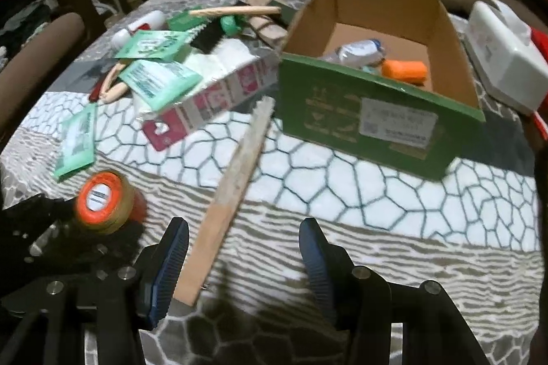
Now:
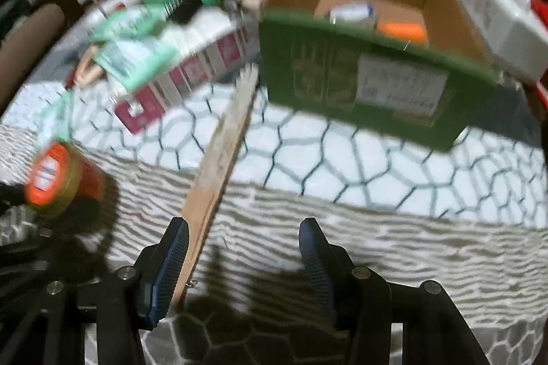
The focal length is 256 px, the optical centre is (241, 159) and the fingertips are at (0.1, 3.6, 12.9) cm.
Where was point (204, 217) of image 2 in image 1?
[220, 229]
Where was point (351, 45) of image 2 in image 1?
[357, 85]
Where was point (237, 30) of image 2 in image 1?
[256, 62]
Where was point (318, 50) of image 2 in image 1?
[328, 88]
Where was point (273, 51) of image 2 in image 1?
[289, 90]
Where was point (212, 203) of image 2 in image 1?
[228, 218]
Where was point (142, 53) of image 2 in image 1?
[168, 76]
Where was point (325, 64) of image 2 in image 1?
[333, 101]
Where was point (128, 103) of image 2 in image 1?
[154, 122]
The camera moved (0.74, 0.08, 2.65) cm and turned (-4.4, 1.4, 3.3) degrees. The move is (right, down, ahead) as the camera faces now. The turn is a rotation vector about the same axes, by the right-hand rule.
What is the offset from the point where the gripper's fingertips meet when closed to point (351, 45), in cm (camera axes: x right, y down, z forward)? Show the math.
Match in image 1: (357, 85)
Lens distortion: too large to triangulate
Depth by eye ≈ 12.8 cm
Right of the camera ≈ 6.4 cm
Down from the camera ≈ -6.6 cm
Offset = (right, down, depth) − fingertips = (6.4, -6.6, 12.8) − (0.1, 3.6, 12.9) = (6.3, -10.2, -0.1) cm
Between the fingers? no
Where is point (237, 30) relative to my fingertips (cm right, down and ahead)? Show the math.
Match in image 1: (256, 62)
Lens distortion: too large to triangulate
Depth by eye ≈ 22.4 cm
Right of the camera ≈ -0.4 cm
Down from the camera ≈ -12.4 cm
Offset = (right, down, depth) − fingertips = (-0.4, -12.4, 22.4) − (0.1, 3.6, 12.9) = (-0.5, -16.0, 9.5) cm
Between the fingers? no
